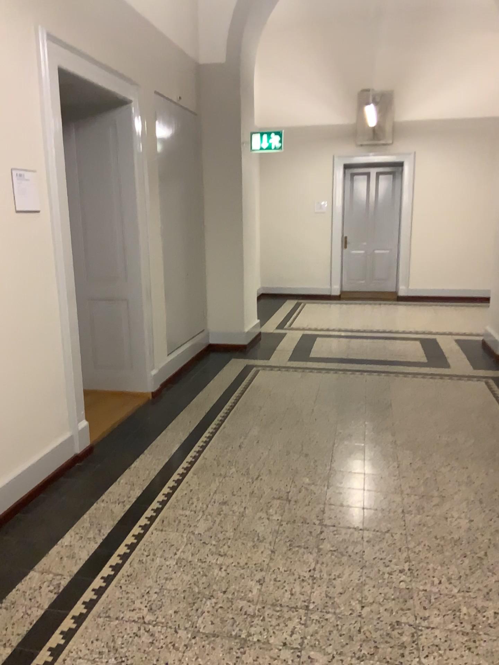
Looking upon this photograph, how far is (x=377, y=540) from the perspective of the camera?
256 centimetres

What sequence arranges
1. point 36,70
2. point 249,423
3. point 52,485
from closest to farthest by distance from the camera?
point 36,70 < point 52,485 < point 249,423

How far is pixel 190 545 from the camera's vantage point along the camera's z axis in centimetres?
253

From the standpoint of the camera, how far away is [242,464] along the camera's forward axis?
132 inches

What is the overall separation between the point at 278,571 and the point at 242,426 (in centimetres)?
165

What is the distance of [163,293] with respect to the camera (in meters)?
4.89

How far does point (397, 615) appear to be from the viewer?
209 centimetres

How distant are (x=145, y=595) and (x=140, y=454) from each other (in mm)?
1334

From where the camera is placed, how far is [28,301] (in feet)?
9.82

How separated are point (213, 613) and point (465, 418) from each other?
2639 millimetres

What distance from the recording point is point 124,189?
4301 millimetres

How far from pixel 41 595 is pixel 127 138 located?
323cm

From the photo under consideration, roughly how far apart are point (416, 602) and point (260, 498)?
1.01 metres

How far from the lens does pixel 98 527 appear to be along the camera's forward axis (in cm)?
267

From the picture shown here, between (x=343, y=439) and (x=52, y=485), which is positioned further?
(x=343, y=439)

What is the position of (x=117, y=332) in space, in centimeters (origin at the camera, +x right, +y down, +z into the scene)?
(-109, 6, 455)

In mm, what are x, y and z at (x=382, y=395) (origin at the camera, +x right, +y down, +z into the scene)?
(1115, 582, 4594)

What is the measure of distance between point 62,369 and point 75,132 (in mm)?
2043

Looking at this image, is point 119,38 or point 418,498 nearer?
point 418,498

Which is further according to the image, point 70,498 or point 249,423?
point 249,423

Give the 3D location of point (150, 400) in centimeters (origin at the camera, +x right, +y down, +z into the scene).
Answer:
(-80, 61, 449)

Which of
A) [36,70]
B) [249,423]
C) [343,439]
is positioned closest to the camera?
[36,70]

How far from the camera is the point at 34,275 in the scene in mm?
3012
